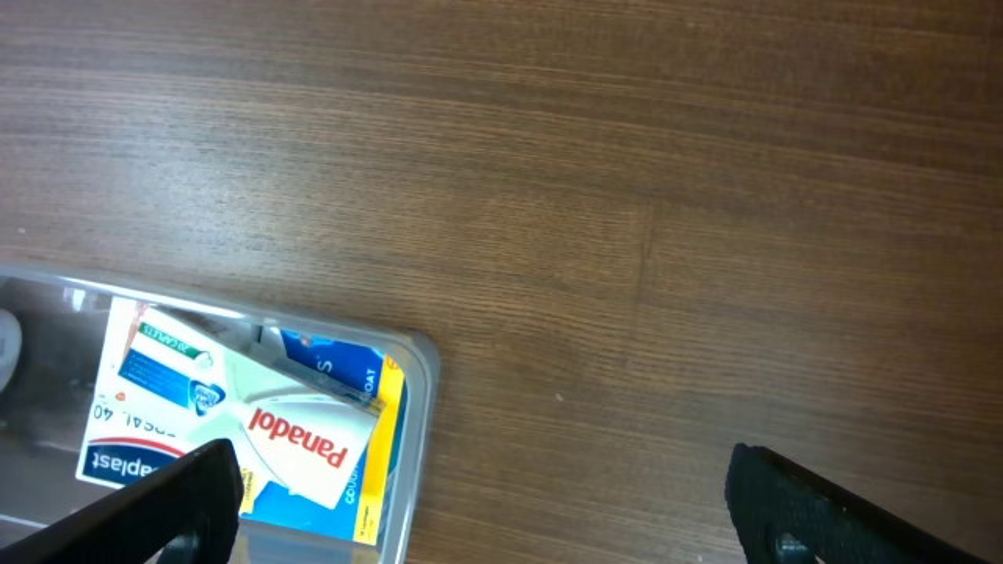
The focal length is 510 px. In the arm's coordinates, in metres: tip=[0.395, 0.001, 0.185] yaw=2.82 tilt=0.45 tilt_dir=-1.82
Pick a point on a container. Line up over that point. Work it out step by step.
Container: pixel (57, 300)
Where the gripper would land: (510, 347)
Error right in the picture ≈ -0.282 m
Error up in the picture ≈ 0.025 m
Picture right, in the arm's axes = (cos(yaw), sin(yaw)) = (cos(2.82), sin(2.82)) = (-0.949, 0.316)
Picture up, in the arm's axes = (-sin(yaw), cos(yaw)) = (-0.316, -0.949)
Move = error right × picture right + error up × picture up = -0.282 × (-0.949, 0.316) + 0.025 × (-0.316, -0.949) = (0.260, -0.113) m
New position = tip + move = (0.395, 0.001) + (0.260, -0.113) = (0.655, -0.112) m
Length of the move = √(0.260² + (-0.113)²) = 0.283 m
Already lined up (within 0.02 m)? 0.283 ≥ 0.02, so no
